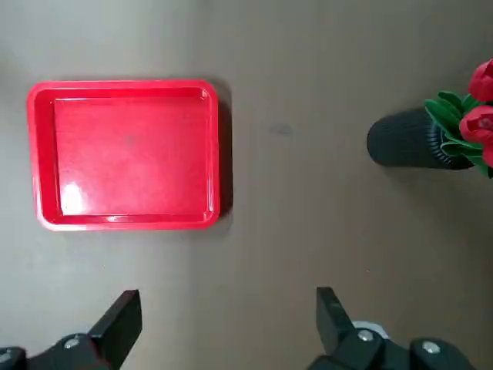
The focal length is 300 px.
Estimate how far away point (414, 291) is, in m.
0.594
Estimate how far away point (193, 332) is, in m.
0.591
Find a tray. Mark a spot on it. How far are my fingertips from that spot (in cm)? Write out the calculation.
Where the fingertips would meet: pixel (231, 290), depth ≈ 15.6 cm
Tray: pixel (128, 154), depth ≈ 55.6 cm
Forward = object depth − fingertip depth = 55.6 − 15.6 = 40.0 cm
Right of the fingertips ≈ -21.4 cm
Down from the fingertips ≈ -11.4 cm
Total distance = √(forward² + right² + down²) = √(40.0² + (-21.4)² + (-11.4)²) = 46.8 cm
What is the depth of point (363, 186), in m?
0.572
